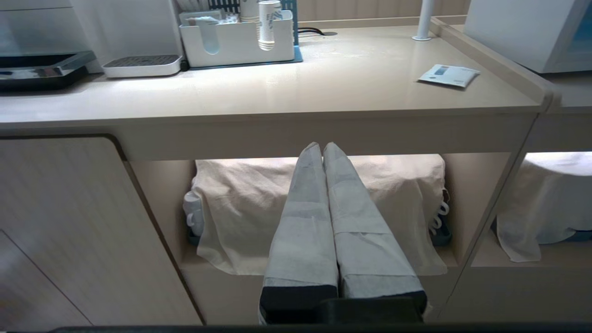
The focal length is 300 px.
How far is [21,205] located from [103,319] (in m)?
0.575

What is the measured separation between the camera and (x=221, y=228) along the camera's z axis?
0.891m

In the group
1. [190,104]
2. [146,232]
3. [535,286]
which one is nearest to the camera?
[190,104]

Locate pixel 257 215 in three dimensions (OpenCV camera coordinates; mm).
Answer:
(-108, 130, 879)

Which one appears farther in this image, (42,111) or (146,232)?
(146,232)

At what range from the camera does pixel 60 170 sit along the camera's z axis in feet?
2.140

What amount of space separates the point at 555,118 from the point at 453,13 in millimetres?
702

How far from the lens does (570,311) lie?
3.125 ft

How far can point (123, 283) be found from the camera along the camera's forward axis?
3.029 feet

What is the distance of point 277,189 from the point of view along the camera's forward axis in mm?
872

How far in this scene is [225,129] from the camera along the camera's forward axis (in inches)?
22.82

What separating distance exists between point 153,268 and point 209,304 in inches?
9.81

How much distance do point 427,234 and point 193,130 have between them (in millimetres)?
679

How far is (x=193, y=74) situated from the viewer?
2.502 ft

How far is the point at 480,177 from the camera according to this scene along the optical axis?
0.716 m

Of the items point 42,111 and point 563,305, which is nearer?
point 42,111

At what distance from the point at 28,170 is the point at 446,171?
41.48 inches

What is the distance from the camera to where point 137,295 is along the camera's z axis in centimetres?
96.8

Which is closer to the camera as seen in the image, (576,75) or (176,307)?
(576,75)

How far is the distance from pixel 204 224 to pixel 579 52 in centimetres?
96.9

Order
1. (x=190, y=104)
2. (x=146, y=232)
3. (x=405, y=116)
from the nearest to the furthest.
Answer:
(x=405, y=116)
(x=190, y=104)
(x=146, y=232)

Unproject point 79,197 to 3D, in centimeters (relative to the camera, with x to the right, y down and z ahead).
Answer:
(-50.0, 6.2, 69.9)

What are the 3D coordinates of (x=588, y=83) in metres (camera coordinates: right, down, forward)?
(0.589, -0.173, 0.594)
